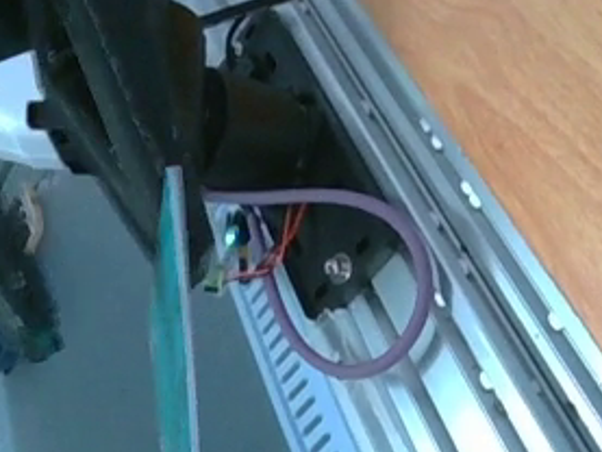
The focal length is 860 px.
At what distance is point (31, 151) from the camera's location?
1.245 ft

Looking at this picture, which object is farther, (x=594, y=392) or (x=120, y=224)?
(x=120, y=224)

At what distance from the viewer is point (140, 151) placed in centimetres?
12.6

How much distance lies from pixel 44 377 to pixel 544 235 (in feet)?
1.600

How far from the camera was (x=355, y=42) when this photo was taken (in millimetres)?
469

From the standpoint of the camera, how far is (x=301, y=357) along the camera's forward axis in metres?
0.417

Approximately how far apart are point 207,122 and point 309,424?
161 mm

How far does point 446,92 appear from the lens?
1.344 ft

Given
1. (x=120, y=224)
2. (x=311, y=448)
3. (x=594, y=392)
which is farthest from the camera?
(x=120, y=224)

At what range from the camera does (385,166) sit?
0.426 metres

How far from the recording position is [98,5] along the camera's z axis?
0.396ft

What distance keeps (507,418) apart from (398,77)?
17.6 cm

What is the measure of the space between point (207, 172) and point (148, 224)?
29.9 centimetres

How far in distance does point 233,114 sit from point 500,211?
0.446 feet

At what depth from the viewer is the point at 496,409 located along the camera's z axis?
1.177 feet

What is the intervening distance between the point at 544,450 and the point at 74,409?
418 millimetres

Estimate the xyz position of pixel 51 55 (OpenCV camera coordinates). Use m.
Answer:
(-0.048, -0.033, 0.162)

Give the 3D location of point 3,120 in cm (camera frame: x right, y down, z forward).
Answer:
(-13.2, -4.7, 36.8)

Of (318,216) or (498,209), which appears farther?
(318,216)

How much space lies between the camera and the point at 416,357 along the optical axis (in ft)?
1.292

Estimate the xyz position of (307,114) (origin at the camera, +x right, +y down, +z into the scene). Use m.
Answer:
(0.002, -0.059, 0.460)

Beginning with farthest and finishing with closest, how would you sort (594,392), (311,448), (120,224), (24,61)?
(120,224)
(311,448)
(24,61)
(594,392)

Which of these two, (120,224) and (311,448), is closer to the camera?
(311,448)
